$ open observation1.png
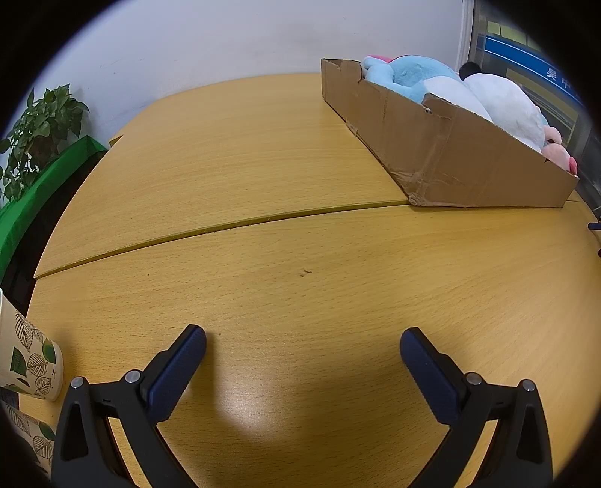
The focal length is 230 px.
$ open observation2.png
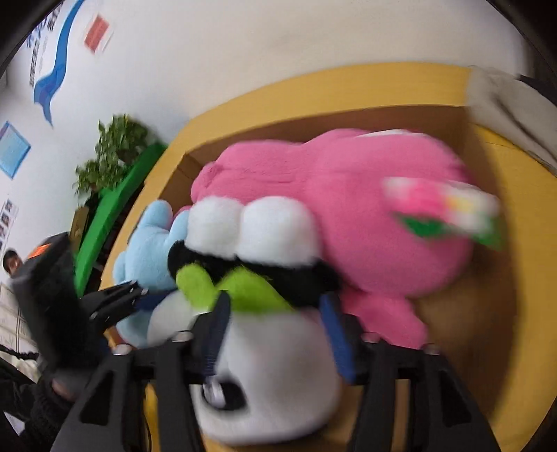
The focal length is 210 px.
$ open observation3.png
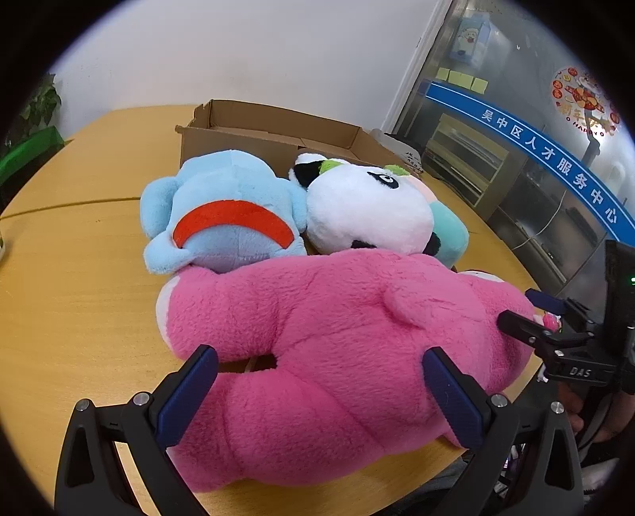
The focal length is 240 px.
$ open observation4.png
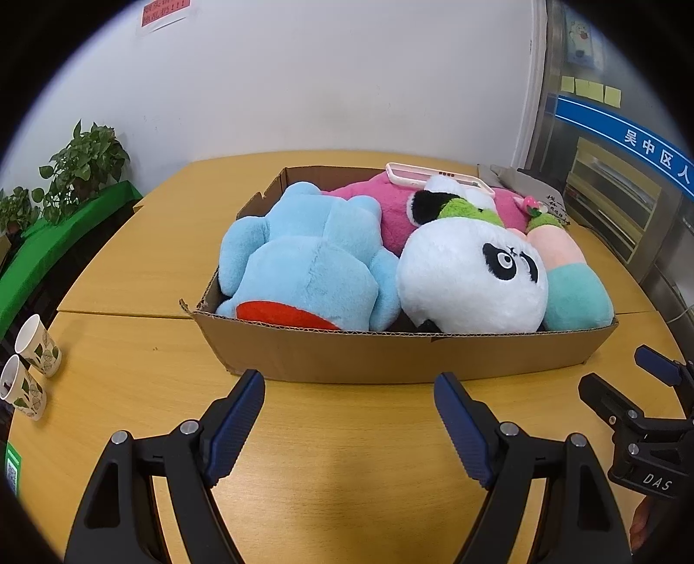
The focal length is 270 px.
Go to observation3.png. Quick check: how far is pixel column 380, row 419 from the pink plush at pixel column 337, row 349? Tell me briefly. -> 4.5 centimetres
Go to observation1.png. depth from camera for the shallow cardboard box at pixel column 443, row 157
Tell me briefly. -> Roughly 14.9 centimetres.
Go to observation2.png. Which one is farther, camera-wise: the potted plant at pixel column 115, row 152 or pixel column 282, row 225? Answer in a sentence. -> The potted plant at pixel column 115, row 152 is more distant.
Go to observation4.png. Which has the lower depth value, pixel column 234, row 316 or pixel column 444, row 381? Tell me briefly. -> Closer: pixel column 444, row 381
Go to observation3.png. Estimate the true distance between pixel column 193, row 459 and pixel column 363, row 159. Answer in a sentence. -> The distance is about 71.8 centimetres.
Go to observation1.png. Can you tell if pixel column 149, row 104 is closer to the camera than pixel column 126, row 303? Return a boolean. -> false
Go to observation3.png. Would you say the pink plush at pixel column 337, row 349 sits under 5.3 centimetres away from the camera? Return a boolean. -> false
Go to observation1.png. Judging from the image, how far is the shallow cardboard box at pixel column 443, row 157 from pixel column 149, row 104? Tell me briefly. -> 95.4 centimetres
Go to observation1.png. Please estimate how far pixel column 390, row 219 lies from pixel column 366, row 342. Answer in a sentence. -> They're about 11.1 centimetres apart.
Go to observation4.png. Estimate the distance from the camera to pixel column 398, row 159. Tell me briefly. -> About 80.7 centimetres.
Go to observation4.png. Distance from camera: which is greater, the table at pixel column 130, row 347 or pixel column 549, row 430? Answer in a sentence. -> My answer is the table at pixel column 130, row 347.
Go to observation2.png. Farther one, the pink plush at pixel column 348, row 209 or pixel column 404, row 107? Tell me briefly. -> Looks like pixel column 404, row 107.
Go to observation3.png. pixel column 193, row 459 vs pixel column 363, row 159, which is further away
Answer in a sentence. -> Pixel column 363, row 159 is further away.
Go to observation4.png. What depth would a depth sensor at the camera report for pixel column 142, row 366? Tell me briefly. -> 22.7 centimetres from the camera.
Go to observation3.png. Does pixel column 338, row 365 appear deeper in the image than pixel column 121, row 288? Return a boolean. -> false
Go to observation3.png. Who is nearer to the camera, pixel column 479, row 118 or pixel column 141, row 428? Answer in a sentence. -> That would be pixel column 141, row 428.
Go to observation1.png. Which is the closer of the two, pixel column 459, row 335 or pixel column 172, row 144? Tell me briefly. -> Pixel column 459, row 335, I think.
